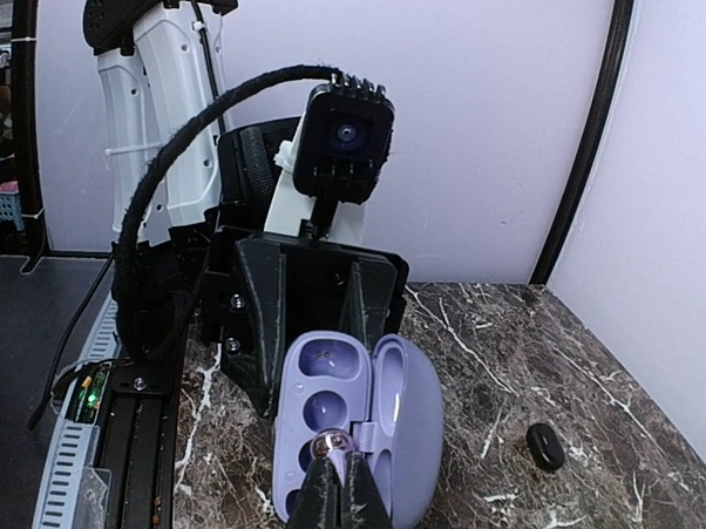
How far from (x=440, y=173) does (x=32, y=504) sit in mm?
740

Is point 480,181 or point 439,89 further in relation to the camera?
point 480,181

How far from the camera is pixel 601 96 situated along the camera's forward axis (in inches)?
26.32

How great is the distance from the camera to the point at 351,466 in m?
0.086

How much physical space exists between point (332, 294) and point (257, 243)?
0.148ft

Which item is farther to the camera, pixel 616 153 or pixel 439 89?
pixel 616 153

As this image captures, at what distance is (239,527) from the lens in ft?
0.925

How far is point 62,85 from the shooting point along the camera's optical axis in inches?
17.74

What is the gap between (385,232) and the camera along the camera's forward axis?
729 millimetres

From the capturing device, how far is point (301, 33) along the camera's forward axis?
52.5 cm

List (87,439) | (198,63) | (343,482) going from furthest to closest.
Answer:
(87,439) > (198,63) > (343,482)

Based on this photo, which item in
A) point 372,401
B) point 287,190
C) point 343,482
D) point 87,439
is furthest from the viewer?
point 87,439

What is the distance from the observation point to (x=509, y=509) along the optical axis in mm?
337

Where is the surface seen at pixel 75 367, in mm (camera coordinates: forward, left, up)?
(378, 320, -119)

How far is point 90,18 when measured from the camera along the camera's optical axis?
10.28 inches

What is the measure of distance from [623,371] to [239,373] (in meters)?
0.684

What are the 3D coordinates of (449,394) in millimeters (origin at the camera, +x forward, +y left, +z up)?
(479, -123, -163)

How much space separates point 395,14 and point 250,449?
2.039 feet

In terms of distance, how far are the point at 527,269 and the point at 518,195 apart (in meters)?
0.196

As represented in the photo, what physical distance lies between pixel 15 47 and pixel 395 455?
0.667 meters

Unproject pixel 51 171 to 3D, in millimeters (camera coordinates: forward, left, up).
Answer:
(507, 482, 152)

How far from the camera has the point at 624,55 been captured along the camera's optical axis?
61.6 cm

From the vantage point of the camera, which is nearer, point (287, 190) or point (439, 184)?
point (287, 190)
